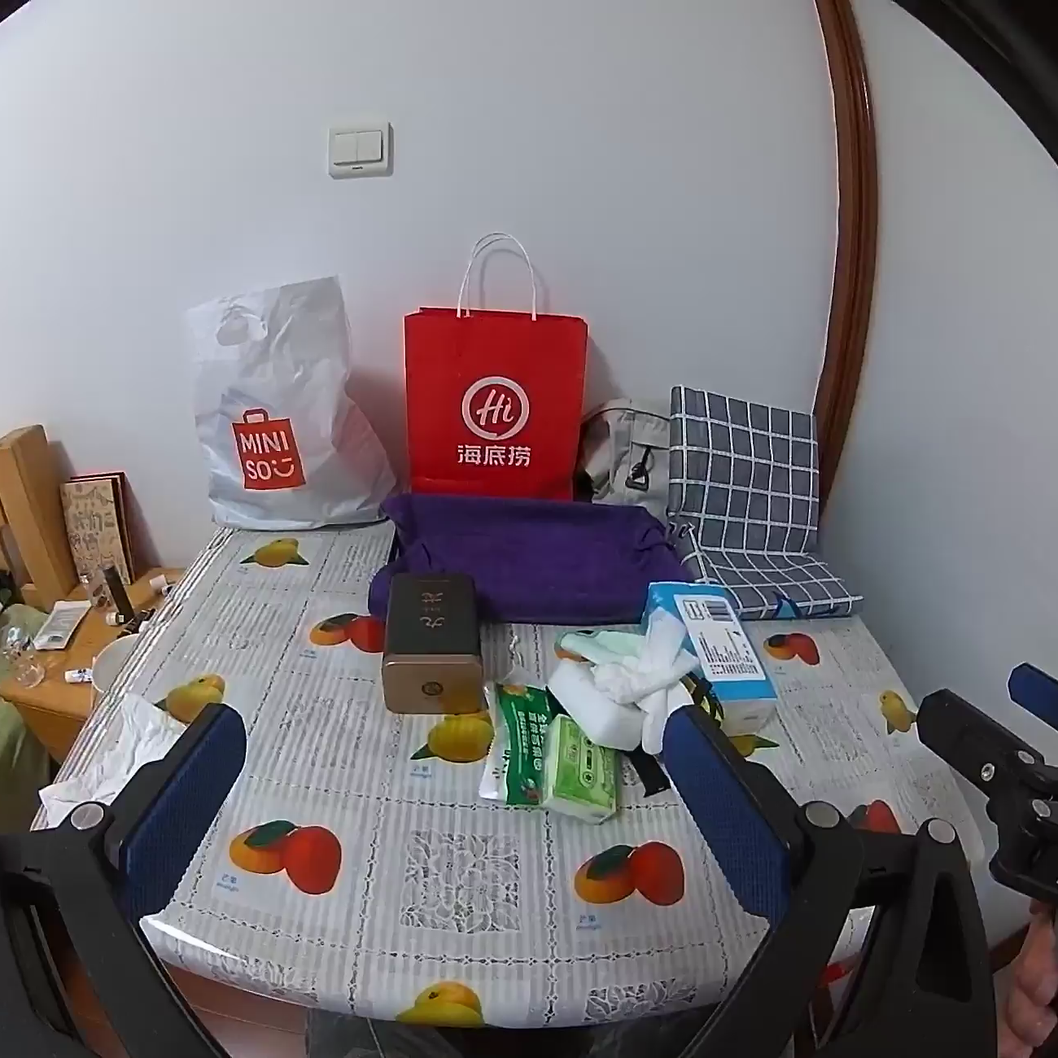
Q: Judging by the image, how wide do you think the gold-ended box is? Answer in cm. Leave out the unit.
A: 7.7
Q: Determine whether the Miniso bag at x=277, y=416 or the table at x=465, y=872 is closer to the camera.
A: table
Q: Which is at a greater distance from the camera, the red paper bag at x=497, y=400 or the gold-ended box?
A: red paper bag
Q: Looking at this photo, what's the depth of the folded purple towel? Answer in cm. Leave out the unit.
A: 60.4
